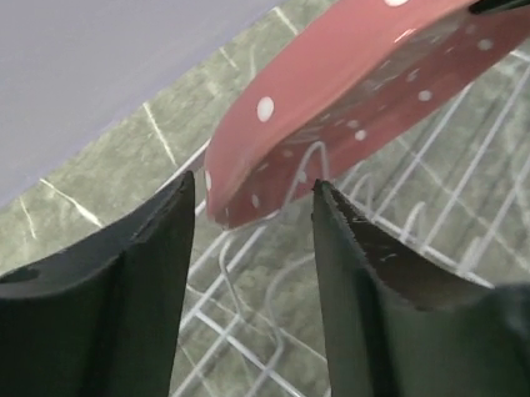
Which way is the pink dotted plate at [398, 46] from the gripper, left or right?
Looks like right.
